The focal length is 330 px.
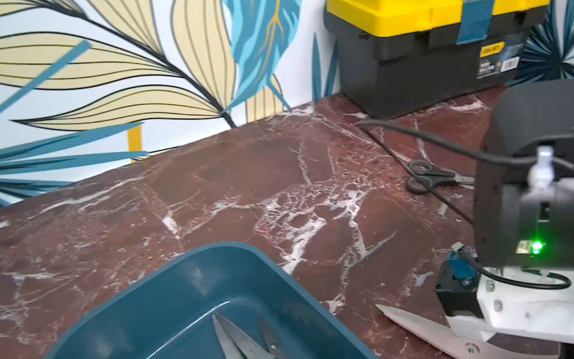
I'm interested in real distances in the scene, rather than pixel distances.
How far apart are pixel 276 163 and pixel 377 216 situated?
0.584 feet

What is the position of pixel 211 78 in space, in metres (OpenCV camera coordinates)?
(-0.111, -0.146, 0.590)

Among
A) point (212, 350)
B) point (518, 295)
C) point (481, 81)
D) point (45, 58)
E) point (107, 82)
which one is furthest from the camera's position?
point (481, 81)

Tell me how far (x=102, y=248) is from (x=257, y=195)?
0.590 ft

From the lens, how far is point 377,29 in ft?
1.512

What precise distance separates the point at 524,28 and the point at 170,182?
2.057 feet

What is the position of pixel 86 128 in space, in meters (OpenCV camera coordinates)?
(-0.267, -0.061, 0.540)

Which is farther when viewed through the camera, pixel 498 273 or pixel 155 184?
pixel 155 184

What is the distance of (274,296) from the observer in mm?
288

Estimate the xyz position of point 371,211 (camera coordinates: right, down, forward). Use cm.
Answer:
(10.6, 3.8, 39.6)

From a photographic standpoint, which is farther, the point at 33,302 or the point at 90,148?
the point at 90,148

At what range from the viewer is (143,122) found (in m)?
0.571

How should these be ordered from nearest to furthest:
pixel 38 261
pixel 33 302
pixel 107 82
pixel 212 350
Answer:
pixel 212 350 → pixel 33 302 → pixel 38 261 → pixel 107 82

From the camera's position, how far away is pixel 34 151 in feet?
1.723

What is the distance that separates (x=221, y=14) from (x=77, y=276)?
0.387m

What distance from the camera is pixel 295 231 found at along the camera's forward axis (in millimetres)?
391

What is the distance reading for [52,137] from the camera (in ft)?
1.732

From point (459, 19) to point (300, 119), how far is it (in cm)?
28.9

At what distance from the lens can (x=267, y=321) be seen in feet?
0.993

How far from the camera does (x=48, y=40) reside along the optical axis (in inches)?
19.18

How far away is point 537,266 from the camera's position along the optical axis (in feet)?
0.367

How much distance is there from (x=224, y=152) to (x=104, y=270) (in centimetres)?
22.4

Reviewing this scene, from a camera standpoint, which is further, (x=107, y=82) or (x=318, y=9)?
(x=318, y=9)
